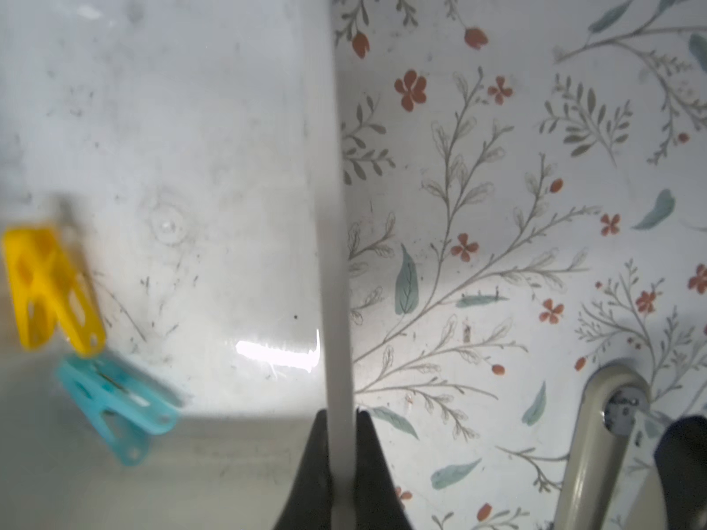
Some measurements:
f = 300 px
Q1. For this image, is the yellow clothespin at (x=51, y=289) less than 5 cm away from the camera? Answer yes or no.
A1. No.

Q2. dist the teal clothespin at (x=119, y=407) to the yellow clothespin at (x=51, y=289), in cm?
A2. 6 cm.

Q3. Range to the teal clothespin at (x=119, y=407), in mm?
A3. 135 mm.

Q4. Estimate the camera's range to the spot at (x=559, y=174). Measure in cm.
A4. 16 cm.

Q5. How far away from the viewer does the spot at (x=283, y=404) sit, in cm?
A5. 15 cm.

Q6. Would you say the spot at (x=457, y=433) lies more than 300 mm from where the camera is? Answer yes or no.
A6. No.

